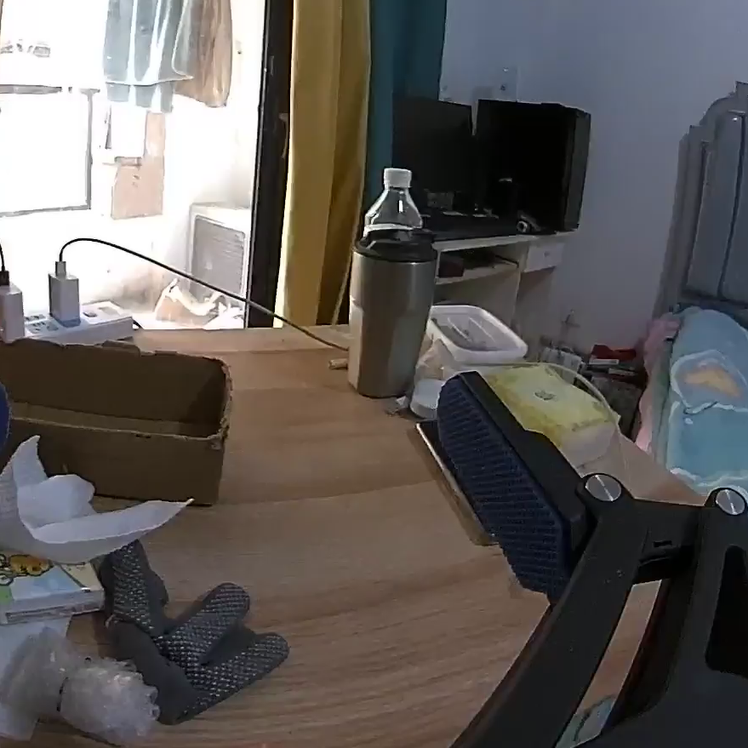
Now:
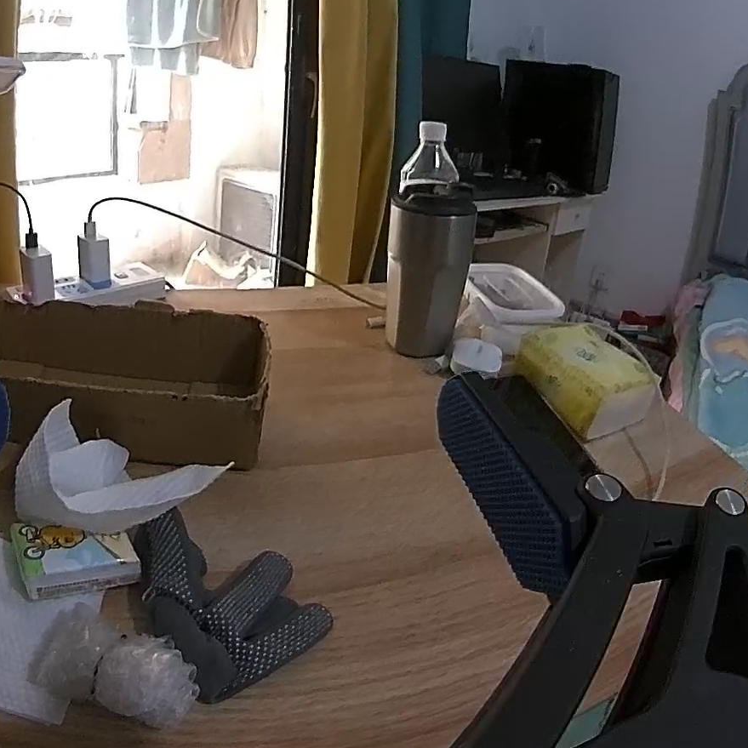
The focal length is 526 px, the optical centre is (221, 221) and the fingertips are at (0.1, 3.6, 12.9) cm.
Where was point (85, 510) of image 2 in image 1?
[52, 540]
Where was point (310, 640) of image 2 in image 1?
[267, 666]
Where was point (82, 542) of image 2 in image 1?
[49, 571]
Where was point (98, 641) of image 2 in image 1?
[63, 663]
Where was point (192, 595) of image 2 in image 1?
[152, 622]
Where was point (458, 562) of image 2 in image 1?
[419, 593]
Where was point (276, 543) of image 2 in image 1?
[236, 575]
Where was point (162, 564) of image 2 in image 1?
[124, 593]
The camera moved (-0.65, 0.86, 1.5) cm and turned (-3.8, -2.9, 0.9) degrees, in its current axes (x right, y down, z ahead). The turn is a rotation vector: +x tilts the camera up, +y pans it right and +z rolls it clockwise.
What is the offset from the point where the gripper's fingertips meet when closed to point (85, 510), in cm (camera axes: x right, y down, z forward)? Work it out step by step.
Same point in image 1: (52, 540)
Lens distortion: too large to triangulate
Depth ≈ 23.3 cm
Right of the camera ≈ -7.0 cm
Down from the camera ≈ 14.7 cm
From the fingertips = (right, down, depth) - fingertips = (-7.0, 14.7, 23.3) - (0.1, 3.6, 12.9) = (-7.1, 11.1, 10.4) cm
If I closed now, would that point be between the fingertips? no
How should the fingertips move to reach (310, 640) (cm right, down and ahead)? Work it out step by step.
Same point in image 1: (267, 666)
Lens distortion: too large to triangulate
Depth ≈ 19.9 cm
Right of the camera ≈ 4.4 cm
Down from the camera ≈ 21.0 cm
From the fingertips = (right, down, depth) - fingertips = (4.4, 21.0, 19.9) - (0.1, 3.6, 12.9) = (4.3, 17.4, 7.0) cm
If I closed now, would that point be between the fingertips? no
